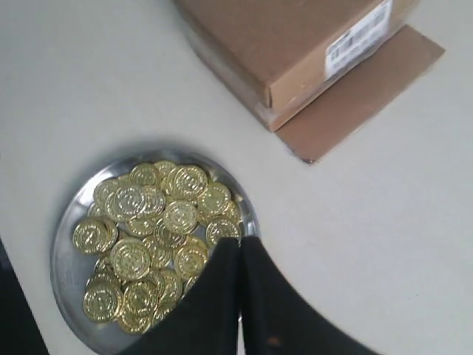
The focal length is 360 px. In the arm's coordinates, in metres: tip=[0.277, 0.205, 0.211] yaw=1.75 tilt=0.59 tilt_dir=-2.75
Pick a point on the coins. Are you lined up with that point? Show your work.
Coins: pixel (147, 237)
Where the gripper would land: (265, 251)
Error right in the picture ≈ -0.117 m
Error up in the picture ≈ 0.012 m
Picture right, in the arm's axes = (cos(yaw), sin(yaw)) = (cos(1.75), sin(1.75)) = (-0.178, 0.984)
Picture up, in the arm's axes = (-sin(yaw), cos(yaw)) = (-0.984, -0.178)
Move = error right × picture right + error up × picture up = -0.117 × (-0.178, 0.984) + 0.012 × (-0.984, -0.178) = (0.009, -0.117) m
New position = tip + move = (0.277, 0.205) + (0.009, -0.117) = (0.286, 0.088) m
Length of the move = √(0.009² + (-0.117)²) = 0.117 m
Lined up (within 0.02 m)? 0.117 ≥ 0.02, so no
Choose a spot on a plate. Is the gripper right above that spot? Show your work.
Plate: pixel (66, 259)
Where the gripper would land: (265, 251)
Error right in the picture ≈ -0.196 m
Error up in the picture ≈ -0.010 m
Picture right, in the arm's axes = (cos(yaw), sin(yaw)) = (cos(1.75), sin(1.75)) = (-0.178, 0.984)
Picture up, in the arm's axes = (-sin(yaw), cos(yaw)) = (-0.984, -0.178)
Move = error right × picture right + error up × picture up = -0.196 × (-0.178, 0.984) + (-0.010) × (-0.984, -0.178) = (0.045, -0.191) m
New position = tip + move = (0.277, 0.205) + (0.045, -0.191) = (0.322, 0.014) m
Length of the move = √(0.045² + (-0.191)²) = 0.196 m
Lined up (within 0.02 m)? 0.196 ≥ 0.02, so no
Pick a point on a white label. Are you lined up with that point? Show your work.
White label: pixel (358, 39)
Where the gripper would land: (265, 251)
Error right in the picture ≈ 0.083 m
Error up in the picture ≈ 0.181 m
Picture right, in the arm's axes = (cos(yaw), sin(yaw)) = (cos(1.75), sin(1.75)) = (-0.178, 0.984)
Picture up, in the arm's axes = (-sin(yaw), cos(yaw)) = (-0.984, -0.178)
Move = error right × picture right + error up × picture up = 0.083 × (-0.178, 0.984) + 0.181 × (-0.984, -0.178) = (-0.193, 0.049) m
New position = tip + move = (0.277, 0.205) + (-0.193, 0.049) = (0.084, 0.254) m
Length of the move = √((-0.193)² + 0.049²) = 0.199 m
Lined up (within 0.02 m)? 0.199 ≥ 0.02, so no
